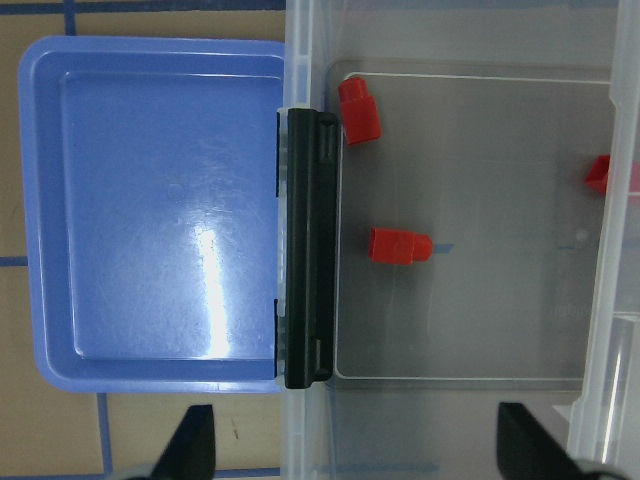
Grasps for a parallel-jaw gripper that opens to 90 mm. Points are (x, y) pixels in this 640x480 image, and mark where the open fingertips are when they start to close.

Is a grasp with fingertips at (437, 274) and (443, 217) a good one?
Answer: No

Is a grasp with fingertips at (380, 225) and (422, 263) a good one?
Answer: No

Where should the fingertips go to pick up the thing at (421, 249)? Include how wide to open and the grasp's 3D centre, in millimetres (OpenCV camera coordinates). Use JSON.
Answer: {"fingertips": [[393, 270], [401, 217]], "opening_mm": 54, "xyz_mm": [73, 5, 459]}

